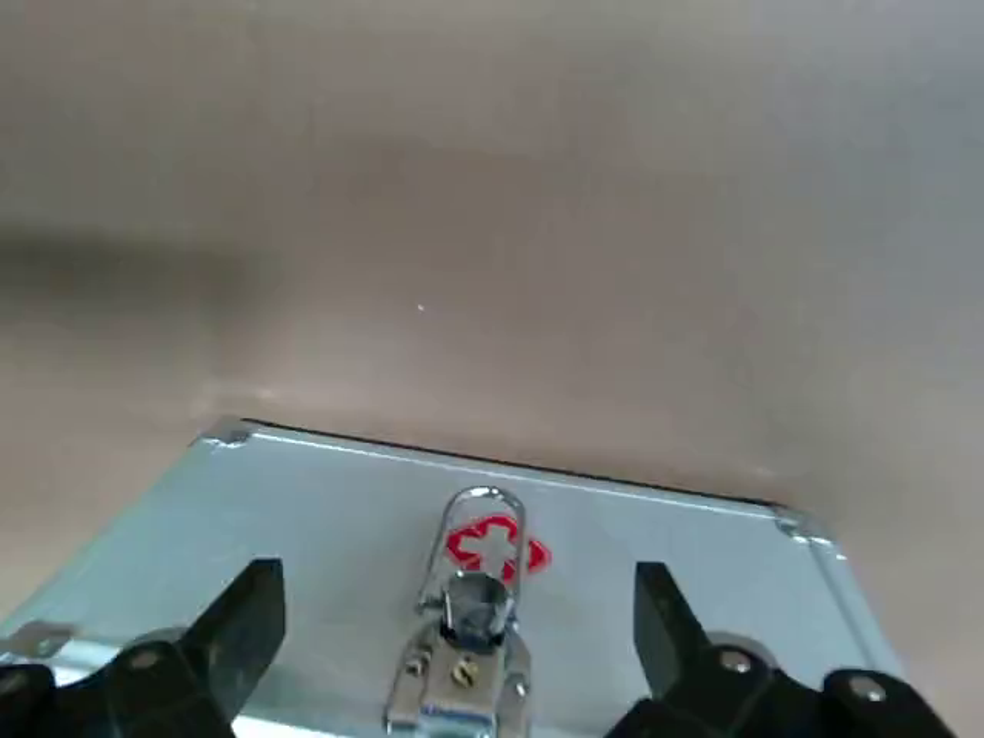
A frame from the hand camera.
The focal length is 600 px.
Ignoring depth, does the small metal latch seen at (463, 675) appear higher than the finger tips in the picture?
no
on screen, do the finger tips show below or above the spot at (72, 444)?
below
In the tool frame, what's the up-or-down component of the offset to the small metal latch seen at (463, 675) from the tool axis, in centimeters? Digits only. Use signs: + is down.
1.4
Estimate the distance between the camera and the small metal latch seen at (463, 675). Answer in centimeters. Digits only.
13.5
